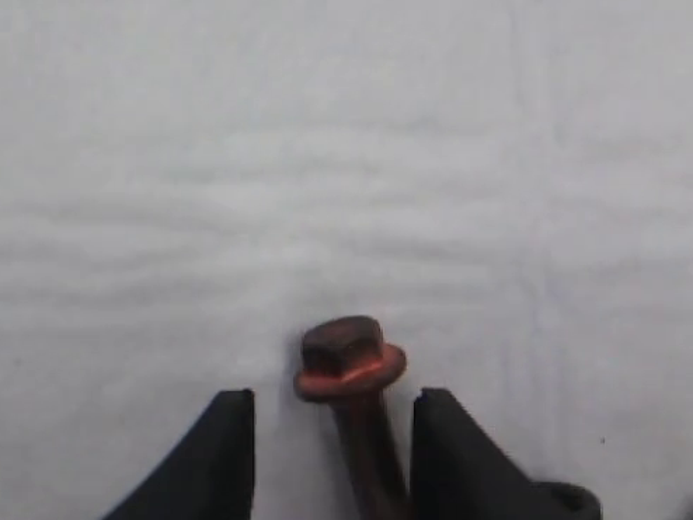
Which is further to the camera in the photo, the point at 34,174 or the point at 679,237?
the point at 679,237

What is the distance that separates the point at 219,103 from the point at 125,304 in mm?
40

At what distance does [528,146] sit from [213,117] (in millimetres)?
60

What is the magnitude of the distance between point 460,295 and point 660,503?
6.2 cm

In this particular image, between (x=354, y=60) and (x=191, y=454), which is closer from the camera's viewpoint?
(x=191, y=454)

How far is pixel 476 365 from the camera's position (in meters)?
0.137

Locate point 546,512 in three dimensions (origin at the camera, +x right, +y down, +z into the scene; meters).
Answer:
(0.022, 0.027, 0.077)

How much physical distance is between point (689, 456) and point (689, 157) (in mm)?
62

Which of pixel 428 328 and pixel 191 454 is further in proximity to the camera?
pixel 428 328

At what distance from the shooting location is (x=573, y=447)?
5.61 inches

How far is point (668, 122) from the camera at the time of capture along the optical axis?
138mm

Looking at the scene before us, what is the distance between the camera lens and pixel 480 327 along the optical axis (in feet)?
0.447

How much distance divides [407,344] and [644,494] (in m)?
0.060

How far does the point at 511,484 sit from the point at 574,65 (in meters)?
0.086

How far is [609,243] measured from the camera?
13.9cm

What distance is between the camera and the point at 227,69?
0.400ft

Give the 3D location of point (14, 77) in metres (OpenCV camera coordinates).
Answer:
(-0.057, -0.031, 0.116)

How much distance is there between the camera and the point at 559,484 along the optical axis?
0.140 metres

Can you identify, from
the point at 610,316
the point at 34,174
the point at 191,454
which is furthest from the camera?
the point at 610,316

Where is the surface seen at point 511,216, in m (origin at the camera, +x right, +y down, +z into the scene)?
(0.032, -0.009, 0.135)

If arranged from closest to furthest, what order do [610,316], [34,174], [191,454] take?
[191,454]
[34,174]
[610,316]

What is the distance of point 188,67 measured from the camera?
0.121 m

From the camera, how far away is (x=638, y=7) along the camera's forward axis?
0.441 feet
